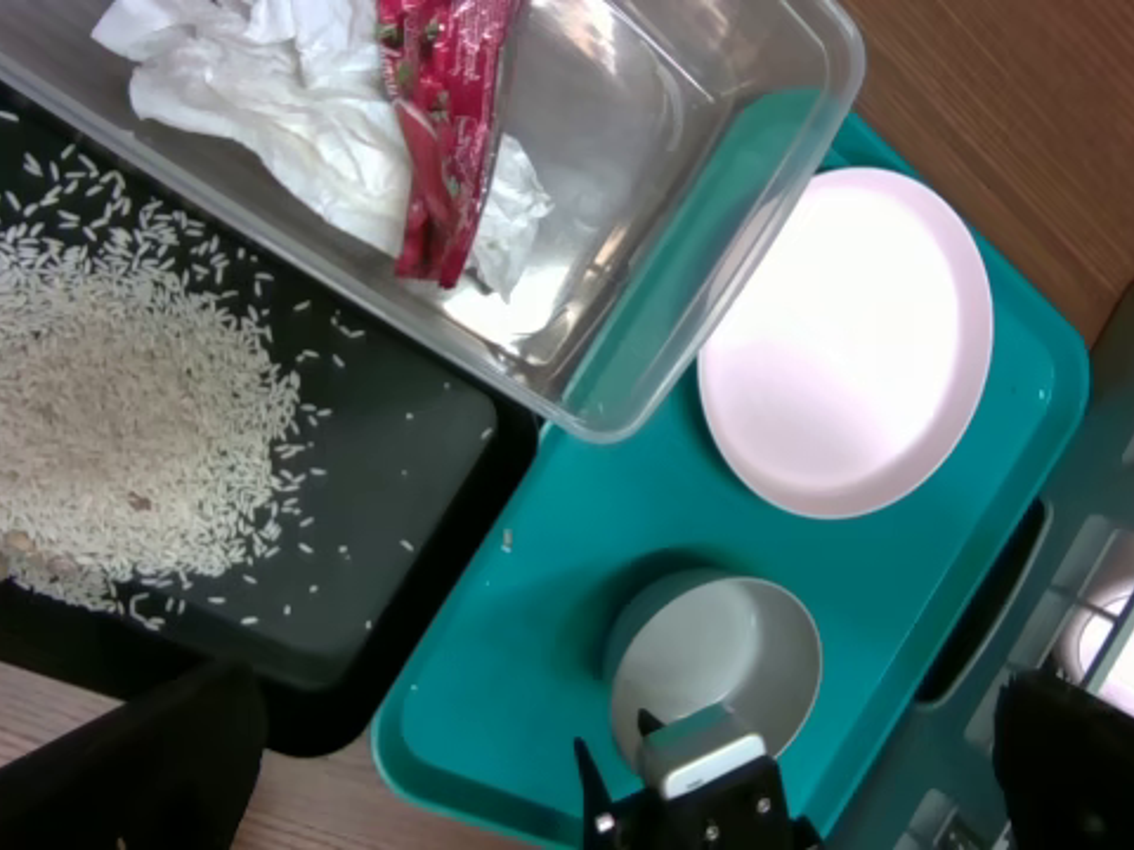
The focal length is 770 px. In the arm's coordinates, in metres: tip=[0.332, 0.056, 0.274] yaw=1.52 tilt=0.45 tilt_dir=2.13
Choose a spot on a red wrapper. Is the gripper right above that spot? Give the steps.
Red wrapper: pixel (445, 36)
Going straight down, the gripper lands at: (407, 382)
Gap right in the image ≈ 0.015 m
Gap up in the image ≈ 0.137 m
Image right, in the arm's axes = (cos(yaw), sin(yaw)) = (cos(1.52), sin(1.52)) = (0.051, 0.999)
Image up, in the arm's axes = (-sin(yaw), cos(yaw)) = (-0.999, 0.051)
Move = gap right · image right + gap up · image up = 0.015 · (0.051, 0.999) + 0.137 · (-0.999, 0.051) = (-0.136, 0.022) m
Goal = tip + move = (0.332, 0.056) + (-0.136, 0.022) = (0.196, 0.078) m
Distance to move = √((-0.136)² + 0.022²) = 0.138 m
Lined up (within 0.02 m)? 0.138 ≥ 0.02, so no
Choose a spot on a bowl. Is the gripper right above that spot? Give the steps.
Bowl: pixel (849, 350)
Going straight down, the gripper lands at: (407, 382)
Gap right in the image ≈ 0.236 m
Gap up in the image ≈ 0.008 m
Image right, in the arm's axes = (cos(yaw), sin(yaw)) = (cos(1.52), sin(1.52)) = (0.051, 0.999)
Image up, in the arm's axes = (-sin(yaw), cos(yaw)) = (-0.999, 0.051)
Move = gap right · image right + gap up · image up = 0.236 · (0.051, 0.999) + 0.008 · (-0.999, 0.051) = (0.004, 0.236) m
Goal = tip + move = (0.332, 0.056) + (0.004, 0.236) = (0.336, 0.292) m
Distance to move = √(0.004² + 0.236²) = 0.236 m
Lined up (within 0.02 m)? 0.236 ≥ 0.02, so no
